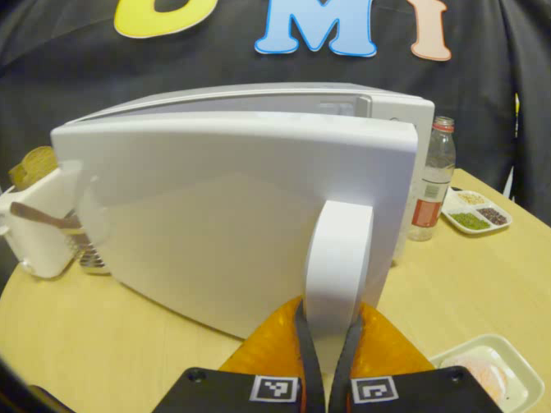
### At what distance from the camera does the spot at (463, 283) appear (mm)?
303 mm

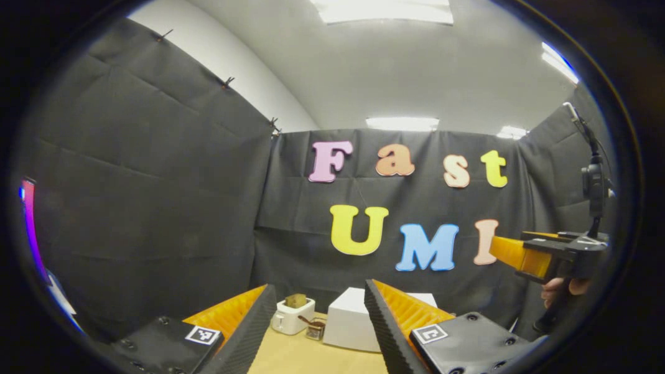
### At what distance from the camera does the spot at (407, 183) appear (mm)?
1278 mm

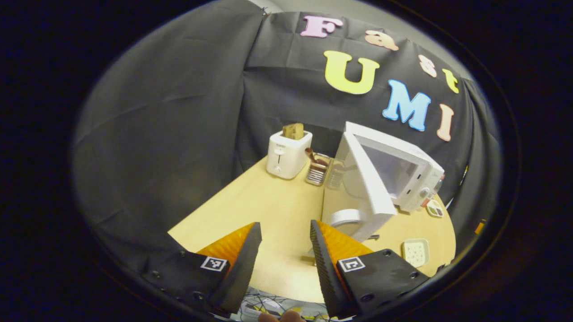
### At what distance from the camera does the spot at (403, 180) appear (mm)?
435 mm

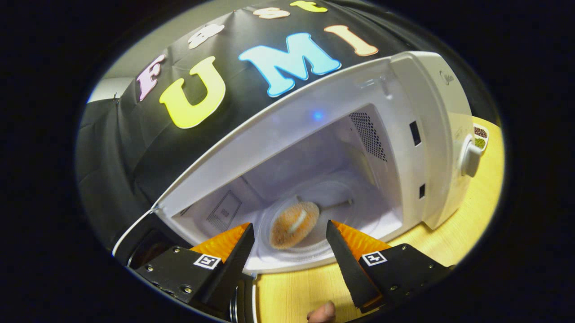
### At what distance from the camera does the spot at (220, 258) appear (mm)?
64 mm

